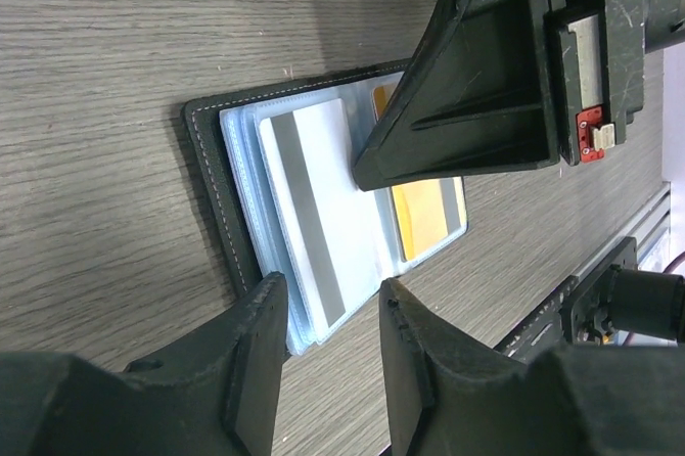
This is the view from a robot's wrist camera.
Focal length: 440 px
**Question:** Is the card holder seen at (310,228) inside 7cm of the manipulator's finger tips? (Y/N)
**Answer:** Y

